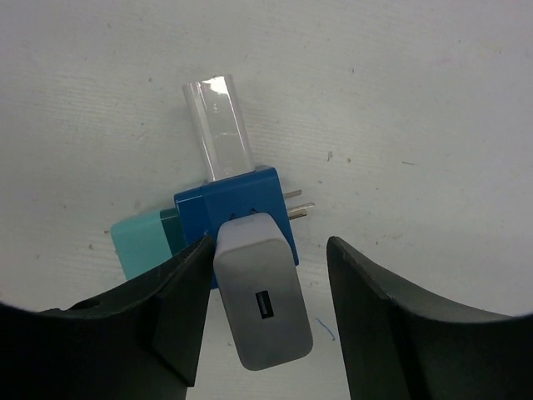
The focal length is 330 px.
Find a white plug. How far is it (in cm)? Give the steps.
Pixel: (262, 311)
Edge pixels: (223, 300), (298, 281)
Size in pixels = √((298 − 223)² + (300 − 281)²) = 77 px
True size ≈ 2.8 cm
Distance from the camera = focal length × true size / size in pixels = 330 × 2.8 / 77 = 12.0 cm
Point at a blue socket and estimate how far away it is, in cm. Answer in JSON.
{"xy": [237, 201], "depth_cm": 17.4}
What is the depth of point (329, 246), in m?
0.15
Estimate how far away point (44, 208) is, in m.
0.22
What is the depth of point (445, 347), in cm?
5.0
